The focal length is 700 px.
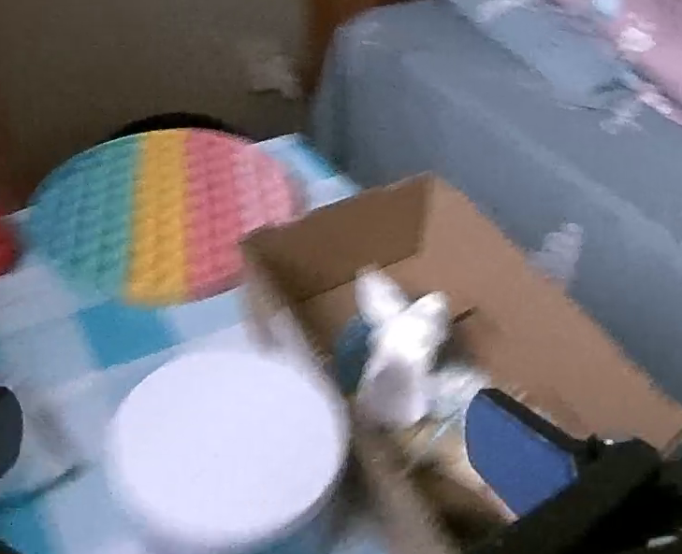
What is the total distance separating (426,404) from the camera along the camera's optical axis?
1.104 feet

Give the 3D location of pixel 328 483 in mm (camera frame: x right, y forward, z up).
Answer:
(-3, 268, -82)

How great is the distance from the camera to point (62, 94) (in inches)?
43.64

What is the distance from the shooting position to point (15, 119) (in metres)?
1.08

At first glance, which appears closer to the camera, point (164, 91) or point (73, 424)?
point (73, 424)

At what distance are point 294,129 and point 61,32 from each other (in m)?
0.50

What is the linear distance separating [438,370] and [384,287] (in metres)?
0.06

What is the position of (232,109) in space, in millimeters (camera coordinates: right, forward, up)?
(-208, 1318, 325)

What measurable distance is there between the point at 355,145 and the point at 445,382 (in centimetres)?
86.2

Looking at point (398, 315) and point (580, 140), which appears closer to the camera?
point (398, 315)

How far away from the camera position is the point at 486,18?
1012 mm

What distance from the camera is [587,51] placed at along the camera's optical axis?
92.2cm

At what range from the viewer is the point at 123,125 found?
121.2 centimetres

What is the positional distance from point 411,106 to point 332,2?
0.839 feet

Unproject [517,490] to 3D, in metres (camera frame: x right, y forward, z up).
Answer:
(0.032, 0.117, -0.038)

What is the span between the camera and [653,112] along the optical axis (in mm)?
890

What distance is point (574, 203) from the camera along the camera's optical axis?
0.78 m

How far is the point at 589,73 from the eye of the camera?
0.91 metres

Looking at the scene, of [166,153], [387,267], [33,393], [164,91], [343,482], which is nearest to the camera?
[343,482]

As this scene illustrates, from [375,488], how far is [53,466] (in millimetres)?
166

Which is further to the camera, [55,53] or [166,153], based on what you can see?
[55,53]

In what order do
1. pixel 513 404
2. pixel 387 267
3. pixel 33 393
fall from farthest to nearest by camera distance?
pixel 387 267 → pixel 33 393 → pixel 513 404

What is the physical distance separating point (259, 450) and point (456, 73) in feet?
2.58
